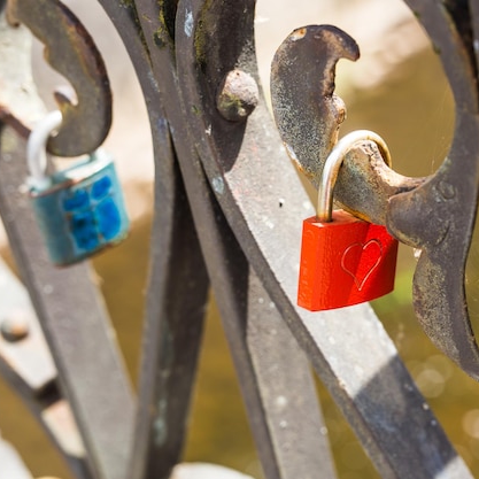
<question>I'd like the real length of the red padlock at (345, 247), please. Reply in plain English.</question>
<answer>Judging from the image, the red padlock at (345, 247) is about 6.2 cm long.</answer>
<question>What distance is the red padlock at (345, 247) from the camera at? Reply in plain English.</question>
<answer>The range from the camera to the red padlock at (345, 247) is 52.6 cm.</answer>
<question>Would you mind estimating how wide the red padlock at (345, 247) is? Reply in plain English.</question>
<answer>The span of the red padlock at (345, 247) from edge to edge is 3.5 cm.</answer>
